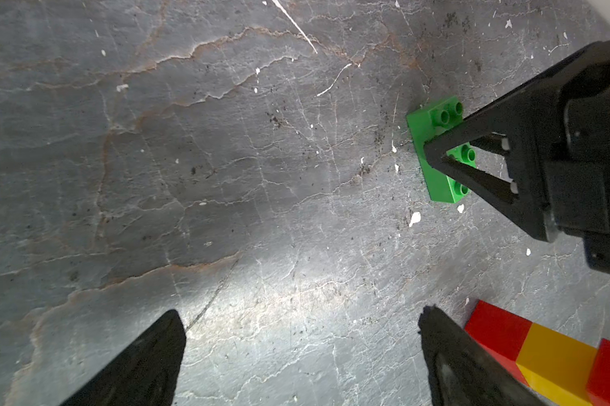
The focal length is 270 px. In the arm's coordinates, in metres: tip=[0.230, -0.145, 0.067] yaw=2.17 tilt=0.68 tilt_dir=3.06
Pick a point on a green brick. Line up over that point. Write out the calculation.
Green brick: pixel (433, 119)
Going straight down, the gripper lands at: (256, 280)
Error right in the picture ≈ 0.113 m
Error up in the picture ≈ 0.087 m
Picture right, in the arm's axes = (cos(yaw), sin(yaw)) = (cos(2.17), sin(2.17)) = (-0.564, 0.826)
Picture up, in the arm's axes = (-sin(yaw), cos(yaw)) = (-0.826, -0.564)
Move = error right × picture right + error up × picture up = 0.113 × (-0.564, 0.826) + 0.087 × (-0.826, -0.564) = (-0.136, 0.044) m
New position = tip + move = (0.230, -0.145) + (-0.136, 0.044) = (0.094, -0.101) m
Distance to move = √((-0.136)² + 0.044²) = 0.143 m
Lined up before the move (within 0.02 m)? 0.143 ≥ 0.02, so no
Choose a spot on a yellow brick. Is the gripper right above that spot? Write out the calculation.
Yellow brick: pixel (556, 359)
Going straight down, the gripper lands at: (256, 280)
Error right in the picture ≈ 0.182 m
Error up in the picture ≈ -0.058 m
Picture right, in the arm's axes = (cos(yaw), sin(yaw)) = (cos(2.17), sin(2.17)) = (-0.564, 0.826)
Picture up, in the arm's axes = (-sin(yaw), cos(yaw)) = (-0.826, -0.564)
Move = error right × picture right + error up × picture up = 0.182 × (-0.564, 0.826) + (-0.058) × (-0.826, -0.564) = (-0.055, 0.183) m
New position = tip + move = (0.230, -0.145) + (-0.055, 0.183) = (0.175, 0.038) m
Distance to move = √((-0.055)² + 0.183²) = 0.191 m
Lined up (within 0.02 m)? 0.191 ≥ 0.02, so no
